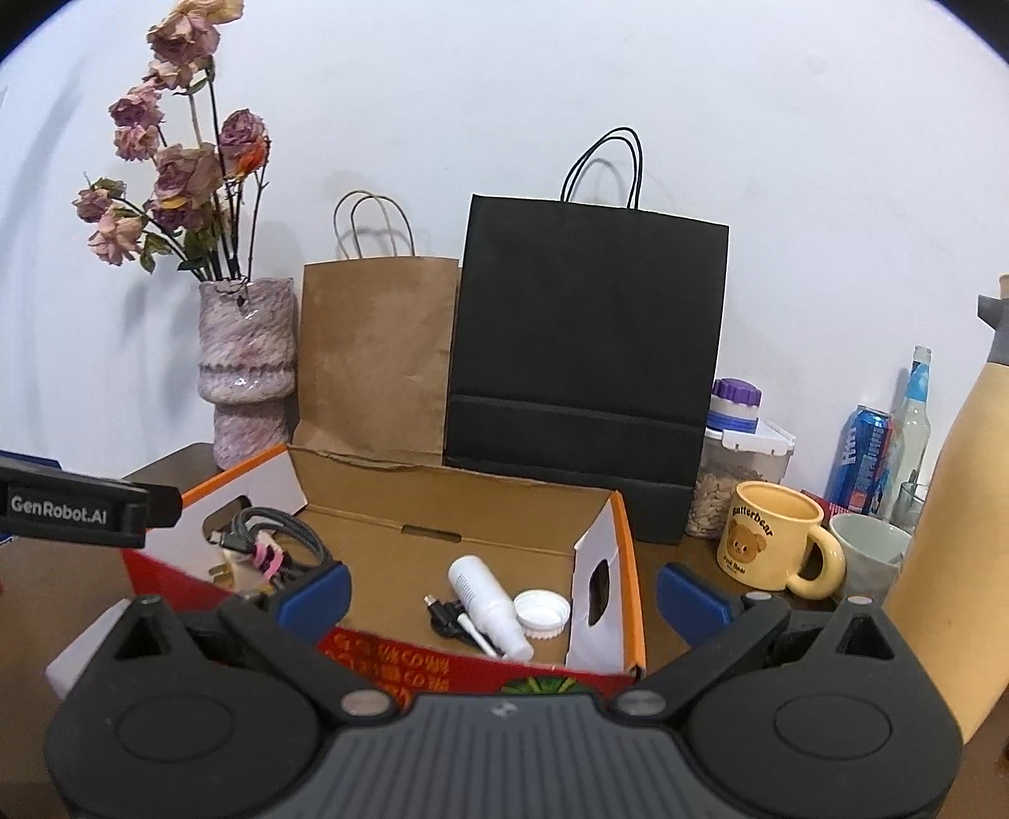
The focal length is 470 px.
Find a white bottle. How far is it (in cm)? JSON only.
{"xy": [485, 601], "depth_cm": 29.1}
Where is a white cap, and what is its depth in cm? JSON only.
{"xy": [544, 612], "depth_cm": 32.4}
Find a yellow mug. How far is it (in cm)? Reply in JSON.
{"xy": [765, 547], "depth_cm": 37.9}
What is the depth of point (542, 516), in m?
0.427
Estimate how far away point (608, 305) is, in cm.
42.2
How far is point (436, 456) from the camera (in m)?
0.524
